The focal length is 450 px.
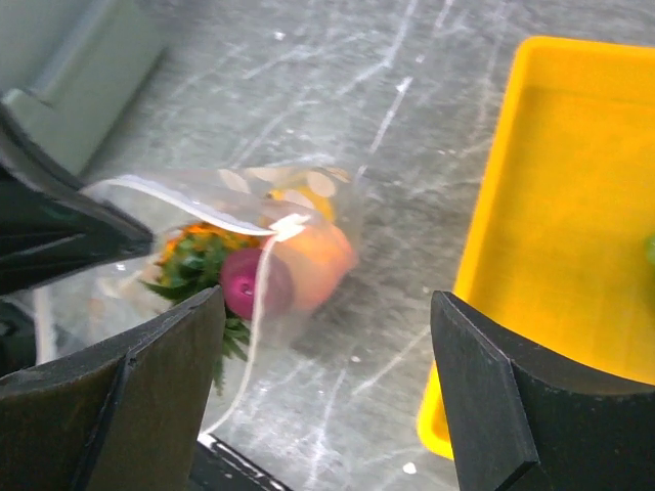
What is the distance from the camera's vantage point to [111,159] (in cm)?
57.1

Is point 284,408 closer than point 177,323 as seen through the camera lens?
No

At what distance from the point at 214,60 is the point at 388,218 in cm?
31.3

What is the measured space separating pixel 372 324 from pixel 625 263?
236 millimetres

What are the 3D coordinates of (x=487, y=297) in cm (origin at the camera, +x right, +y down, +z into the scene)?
(14.9, 4.8, 40.6)

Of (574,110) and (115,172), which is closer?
(574,110)

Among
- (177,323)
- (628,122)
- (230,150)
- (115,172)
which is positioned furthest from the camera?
(115,172)

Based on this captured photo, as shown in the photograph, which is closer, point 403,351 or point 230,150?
point 403,351

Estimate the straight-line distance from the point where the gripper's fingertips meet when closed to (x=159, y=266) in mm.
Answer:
261

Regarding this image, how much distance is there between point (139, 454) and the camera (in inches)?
3.57

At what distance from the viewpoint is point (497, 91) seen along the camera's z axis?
456 mm

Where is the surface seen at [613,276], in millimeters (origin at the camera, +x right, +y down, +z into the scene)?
(255, 28, 383)

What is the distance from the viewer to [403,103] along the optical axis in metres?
0.481

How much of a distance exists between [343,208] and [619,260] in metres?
0.260

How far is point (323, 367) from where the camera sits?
43.4 centimetres

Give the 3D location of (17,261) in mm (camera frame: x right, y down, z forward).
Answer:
(-151, 8, 221)

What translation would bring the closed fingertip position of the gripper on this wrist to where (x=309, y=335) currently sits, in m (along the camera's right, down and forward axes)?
(-0.018, 0.071, 0.296)

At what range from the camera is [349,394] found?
42.1 cm

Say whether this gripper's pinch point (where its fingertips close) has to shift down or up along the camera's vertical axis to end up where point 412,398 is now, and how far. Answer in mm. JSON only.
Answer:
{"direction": "down", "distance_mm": 122}

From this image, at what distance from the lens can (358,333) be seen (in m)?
0.433

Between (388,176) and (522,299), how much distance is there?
0.590ft

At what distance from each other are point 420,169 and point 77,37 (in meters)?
0.390

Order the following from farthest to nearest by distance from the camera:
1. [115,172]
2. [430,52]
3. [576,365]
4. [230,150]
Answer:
1. [115,172]
2. [230,150]
3. [430,52]
4. [576,365]

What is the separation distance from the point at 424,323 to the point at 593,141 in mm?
239

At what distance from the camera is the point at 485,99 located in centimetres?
45.7

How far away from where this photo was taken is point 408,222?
1.466 feet

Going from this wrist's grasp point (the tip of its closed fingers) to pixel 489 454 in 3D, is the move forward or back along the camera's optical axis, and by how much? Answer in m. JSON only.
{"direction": "back", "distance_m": 0.060}
